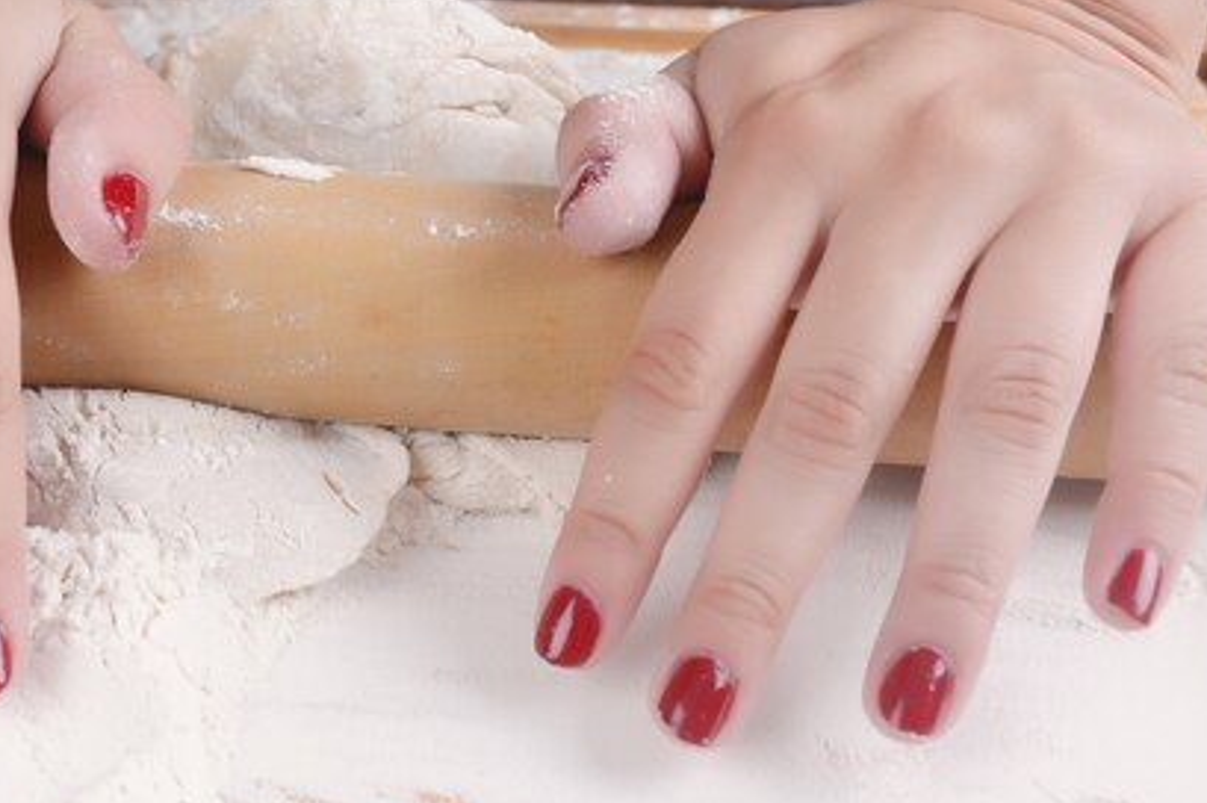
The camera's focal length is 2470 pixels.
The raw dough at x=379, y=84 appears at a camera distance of 44.4 cm.
